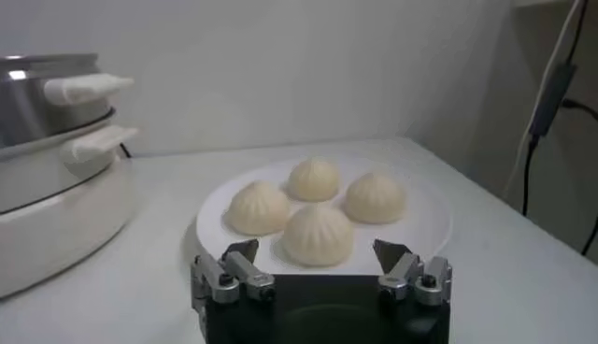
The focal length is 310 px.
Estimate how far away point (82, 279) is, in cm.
32.9
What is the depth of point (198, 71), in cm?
62.3
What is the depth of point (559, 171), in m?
0.765
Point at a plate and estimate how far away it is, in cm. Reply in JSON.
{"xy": [422, 231], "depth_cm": 39.0}
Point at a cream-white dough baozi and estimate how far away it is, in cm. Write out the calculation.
Pixel: (375, 197)
Opposite edges: (345, 198), (405, 198)
Span in the image = 405 - 345 = 60 px
True span ≈ 7.8 cm
Depth = focal length × true span / span in the image = 310 × 7.8 / 60 = 40.3 cm
